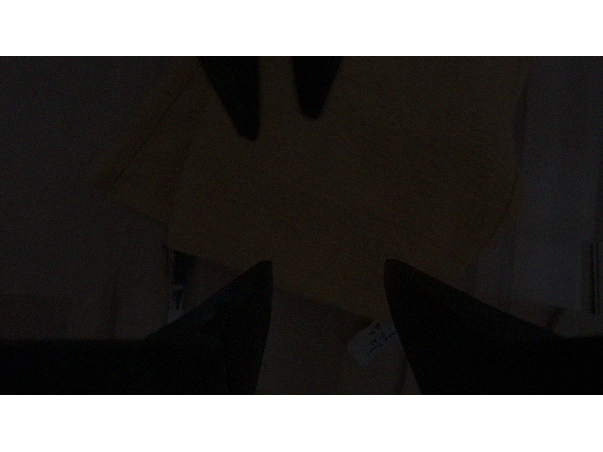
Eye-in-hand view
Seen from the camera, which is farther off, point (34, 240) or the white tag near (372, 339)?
The farther one is the white tag near (372, 339).

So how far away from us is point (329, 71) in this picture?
It's roughly 135 mm from the lens.

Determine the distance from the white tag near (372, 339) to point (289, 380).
Around 72 mm.

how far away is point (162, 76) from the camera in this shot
I'd say 200 mm.

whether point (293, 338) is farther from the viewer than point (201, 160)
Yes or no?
Yes

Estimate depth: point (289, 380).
Approximately 227 mm.

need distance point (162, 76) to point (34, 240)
Estimated: 127 mm.

